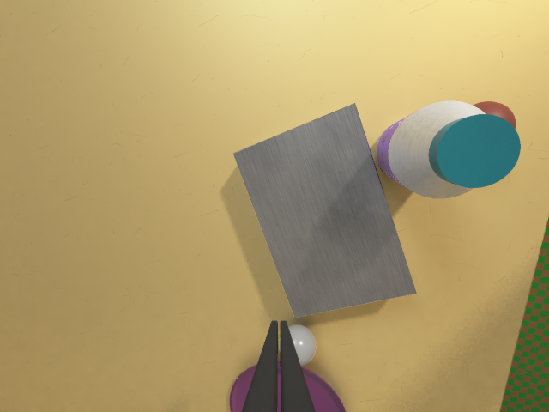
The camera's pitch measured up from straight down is 18 deg.
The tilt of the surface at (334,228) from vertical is 90 deg.
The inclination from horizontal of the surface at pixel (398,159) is 64 deg.
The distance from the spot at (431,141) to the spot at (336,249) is 137 mm.
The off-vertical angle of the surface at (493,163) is 90 deg.
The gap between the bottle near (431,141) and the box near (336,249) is 4 mm.
